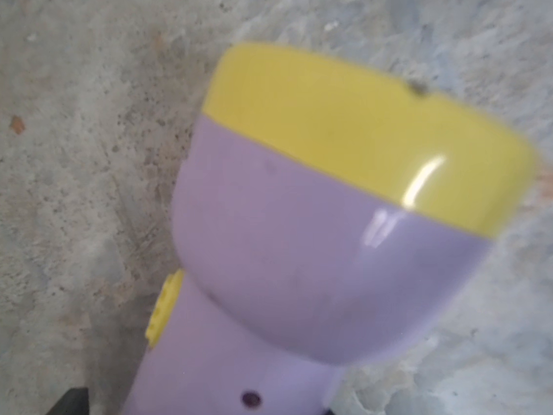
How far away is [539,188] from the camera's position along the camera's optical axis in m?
0.10

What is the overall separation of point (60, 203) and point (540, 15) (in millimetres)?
114

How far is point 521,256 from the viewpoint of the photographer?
101mm

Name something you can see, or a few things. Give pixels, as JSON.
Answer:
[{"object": "purple flashlight", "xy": [317, 234]}]

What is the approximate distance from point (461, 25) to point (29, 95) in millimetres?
97

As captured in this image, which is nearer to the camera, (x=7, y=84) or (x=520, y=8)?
(x=7, y=84)

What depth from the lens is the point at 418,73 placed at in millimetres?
84

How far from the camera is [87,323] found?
0.08 meters

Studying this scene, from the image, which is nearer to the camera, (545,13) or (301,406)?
(301,406)

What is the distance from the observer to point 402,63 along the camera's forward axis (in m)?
0.08

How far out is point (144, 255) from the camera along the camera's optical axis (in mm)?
81

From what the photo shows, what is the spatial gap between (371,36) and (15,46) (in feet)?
0.26

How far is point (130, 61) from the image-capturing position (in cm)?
7.0

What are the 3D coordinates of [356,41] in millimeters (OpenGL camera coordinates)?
(16, 34, -79)

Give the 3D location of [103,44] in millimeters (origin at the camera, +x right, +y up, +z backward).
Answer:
(-39, 35, -68)

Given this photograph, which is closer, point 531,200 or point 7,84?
point 7,84

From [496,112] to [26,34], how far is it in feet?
0.35

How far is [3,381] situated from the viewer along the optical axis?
0.08m
